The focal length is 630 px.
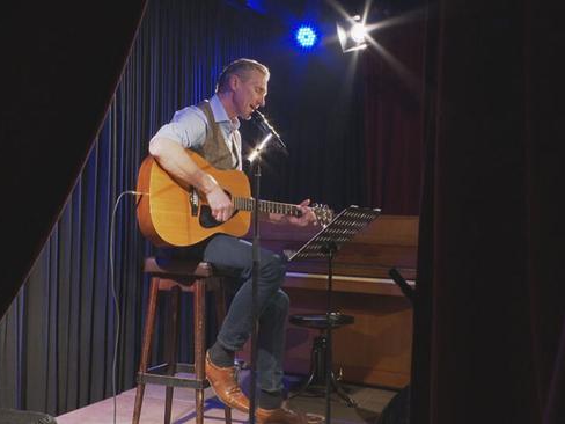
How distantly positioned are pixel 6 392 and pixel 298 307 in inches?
78.4

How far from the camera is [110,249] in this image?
365cm

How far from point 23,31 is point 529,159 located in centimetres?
86

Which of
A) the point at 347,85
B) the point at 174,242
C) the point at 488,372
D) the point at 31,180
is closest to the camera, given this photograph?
the point at 488,372

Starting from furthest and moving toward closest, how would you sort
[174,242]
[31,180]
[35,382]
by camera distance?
[35,382], [174,242], [31,180]

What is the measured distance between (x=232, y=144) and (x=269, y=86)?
284 cm

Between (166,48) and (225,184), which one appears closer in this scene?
(225,184)

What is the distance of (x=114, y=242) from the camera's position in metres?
3.71

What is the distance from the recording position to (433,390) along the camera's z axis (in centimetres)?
79

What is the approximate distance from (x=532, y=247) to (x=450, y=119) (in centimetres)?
18

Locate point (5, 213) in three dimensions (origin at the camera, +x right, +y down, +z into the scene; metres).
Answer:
(-0.49, 0.00, 1.09)

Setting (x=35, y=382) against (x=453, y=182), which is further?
(x=35, y=382)

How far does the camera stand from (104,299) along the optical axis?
3599mm

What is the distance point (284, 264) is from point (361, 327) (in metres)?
1.37

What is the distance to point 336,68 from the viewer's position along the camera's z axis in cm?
617

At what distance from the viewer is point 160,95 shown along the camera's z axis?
13.5 ft

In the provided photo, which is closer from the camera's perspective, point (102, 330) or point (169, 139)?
point (169, 139)

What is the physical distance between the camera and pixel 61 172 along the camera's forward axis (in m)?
1.14

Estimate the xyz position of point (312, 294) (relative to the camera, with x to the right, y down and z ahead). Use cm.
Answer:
(20, 56, 426)

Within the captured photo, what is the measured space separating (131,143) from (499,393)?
131 inches

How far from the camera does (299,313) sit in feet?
14.1

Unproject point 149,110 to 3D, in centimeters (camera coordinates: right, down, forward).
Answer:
(-85, -65, 398)

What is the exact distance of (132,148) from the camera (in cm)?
381
